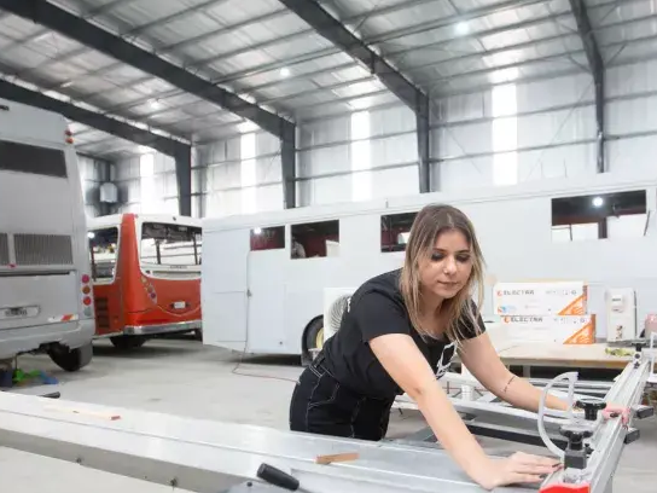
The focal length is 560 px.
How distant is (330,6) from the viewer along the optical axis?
11181 mm

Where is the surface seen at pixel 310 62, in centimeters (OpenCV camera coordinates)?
(-32, -411, 1325)

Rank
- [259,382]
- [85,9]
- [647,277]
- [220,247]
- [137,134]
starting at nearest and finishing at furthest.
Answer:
[647,277]
[259,382]
[220,247]
[85,9]
[137,134]

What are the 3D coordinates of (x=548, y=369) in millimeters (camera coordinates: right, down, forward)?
(2465, 1368, 5888)

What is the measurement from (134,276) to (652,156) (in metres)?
11.0

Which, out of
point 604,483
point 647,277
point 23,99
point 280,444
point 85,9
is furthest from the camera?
point 23,99

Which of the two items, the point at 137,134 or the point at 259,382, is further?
the point at 137,134

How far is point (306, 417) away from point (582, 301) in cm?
303

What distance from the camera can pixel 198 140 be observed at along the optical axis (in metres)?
19.0

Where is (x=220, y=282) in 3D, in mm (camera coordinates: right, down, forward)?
(-1554, 560, 8450)

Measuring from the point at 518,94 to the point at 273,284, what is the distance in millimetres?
8951

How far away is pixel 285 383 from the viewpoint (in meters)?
6.43

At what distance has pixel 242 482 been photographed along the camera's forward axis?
109 centimetres

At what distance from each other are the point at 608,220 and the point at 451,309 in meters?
4.99

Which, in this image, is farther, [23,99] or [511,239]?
[23,99]

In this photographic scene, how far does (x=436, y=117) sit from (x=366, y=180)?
2.55m

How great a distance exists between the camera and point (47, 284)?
21.3ft

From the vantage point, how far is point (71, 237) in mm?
6764

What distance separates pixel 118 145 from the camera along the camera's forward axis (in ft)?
66.5

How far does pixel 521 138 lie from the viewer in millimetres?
13554

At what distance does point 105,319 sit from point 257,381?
3.81 m

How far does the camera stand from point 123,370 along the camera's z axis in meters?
7.86
